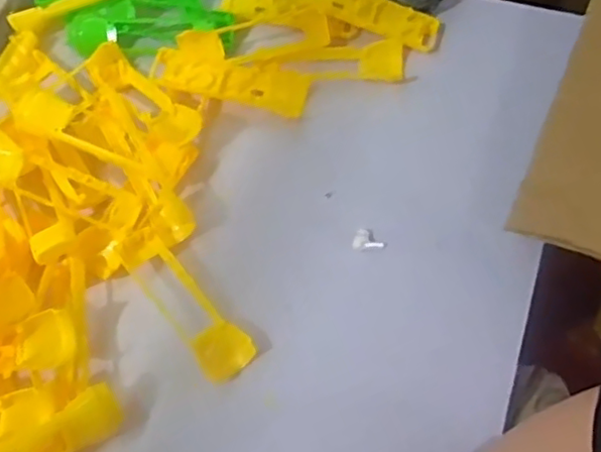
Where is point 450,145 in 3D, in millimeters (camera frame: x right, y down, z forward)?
(151, -81, 625)

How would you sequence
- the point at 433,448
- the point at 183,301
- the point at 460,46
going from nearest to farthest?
the point at 433,448 < the point at 183,301 < the point at 460,46

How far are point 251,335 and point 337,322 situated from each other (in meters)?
0.080

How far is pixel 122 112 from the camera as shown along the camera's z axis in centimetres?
61.3

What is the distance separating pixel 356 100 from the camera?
662mm

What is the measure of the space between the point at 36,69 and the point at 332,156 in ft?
1.175

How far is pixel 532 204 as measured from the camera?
0.573 metres

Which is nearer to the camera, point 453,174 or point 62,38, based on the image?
point 453,174

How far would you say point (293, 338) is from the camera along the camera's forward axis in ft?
1.875

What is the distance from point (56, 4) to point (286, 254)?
1.296ft

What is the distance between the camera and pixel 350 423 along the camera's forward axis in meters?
0.549

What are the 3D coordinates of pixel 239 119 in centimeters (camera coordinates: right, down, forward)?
(-6.5, -11.3, 65.7)

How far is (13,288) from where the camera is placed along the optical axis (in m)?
0.575

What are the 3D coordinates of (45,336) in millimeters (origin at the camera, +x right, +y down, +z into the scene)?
(-224, 97, 545)

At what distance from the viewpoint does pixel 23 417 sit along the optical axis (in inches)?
20.31

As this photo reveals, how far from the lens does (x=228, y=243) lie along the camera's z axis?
0.608 meters

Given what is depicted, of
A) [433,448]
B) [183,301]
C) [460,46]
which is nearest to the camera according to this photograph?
[433,448]

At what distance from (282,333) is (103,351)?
17.4 centimetres

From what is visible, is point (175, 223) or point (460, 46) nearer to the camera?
point (175, 223)

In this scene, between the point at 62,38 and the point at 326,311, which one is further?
the point at 62,38

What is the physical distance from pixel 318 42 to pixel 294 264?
10.14 inches

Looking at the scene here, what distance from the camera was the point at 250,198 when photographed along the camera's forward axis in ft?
2.047

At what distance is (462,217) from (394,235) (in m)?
0.067
